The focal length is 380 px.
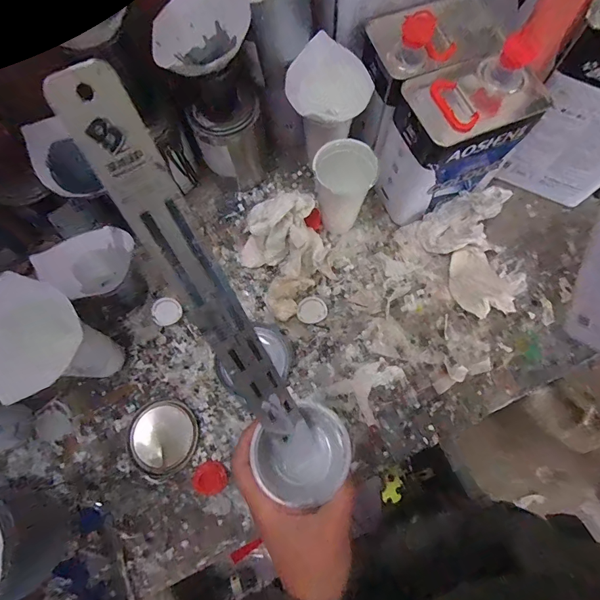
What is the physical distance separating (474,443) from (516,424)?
15.8cm

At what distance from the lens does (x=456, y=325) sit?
1.899 ft

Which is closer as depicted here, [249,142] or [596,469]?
[249,142]

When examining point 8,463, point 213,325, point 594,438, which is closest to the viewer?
point 213,325

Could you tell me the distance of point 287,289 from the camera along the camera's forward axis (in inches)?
21.19

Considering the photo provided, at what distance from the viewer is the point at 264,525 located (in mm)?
284

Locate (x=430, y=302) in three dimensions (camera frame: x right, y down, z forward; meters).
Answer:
(0.202, 0.005, 0.588)

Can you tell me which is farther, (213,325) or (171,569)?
(171,569)

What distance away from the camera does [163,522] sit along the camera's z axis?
51.1 cm

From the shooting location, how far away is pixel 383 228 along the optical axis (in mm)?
626

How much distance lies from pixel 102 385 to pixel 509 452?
4.446 ft

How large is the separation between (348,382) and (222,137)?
39.9 cm

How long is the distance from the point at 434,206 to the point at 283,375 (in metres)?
0.36

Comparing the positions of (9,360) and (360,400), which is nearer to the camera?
(9,360)

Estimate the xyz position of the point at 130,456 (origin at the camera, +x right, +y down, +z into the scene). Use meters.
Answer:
(-0.234, 0.217, 0.525)

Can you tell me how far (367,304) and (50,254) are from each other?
44.8 centimetres

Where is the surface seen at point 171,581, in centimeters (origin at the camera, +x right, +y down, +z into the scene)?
(-17.2, 37.4, 50.4)

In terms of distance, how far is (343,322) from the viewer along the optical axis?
22.60 inches

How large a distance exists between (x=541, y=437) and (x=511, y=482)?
0.19 meters

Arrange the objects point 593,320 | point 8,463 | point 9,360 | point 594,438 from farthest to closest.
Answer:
point 594,438, point 8,463, point 593,320, point 9,360

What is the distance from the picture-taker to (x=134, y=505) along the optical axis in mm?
510

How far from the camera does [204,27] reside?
1.530 ft

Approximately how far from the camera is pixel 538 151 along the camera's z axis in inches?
22.27
